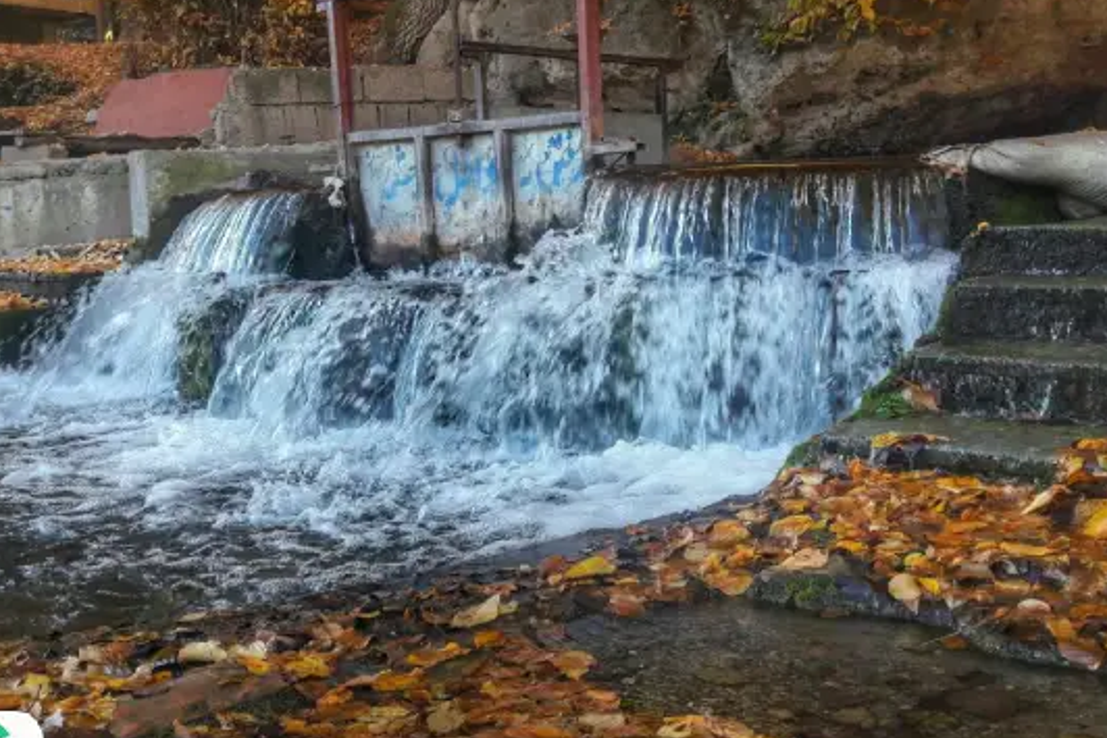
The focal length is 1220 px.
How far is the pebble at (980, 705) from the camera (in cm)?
299.6
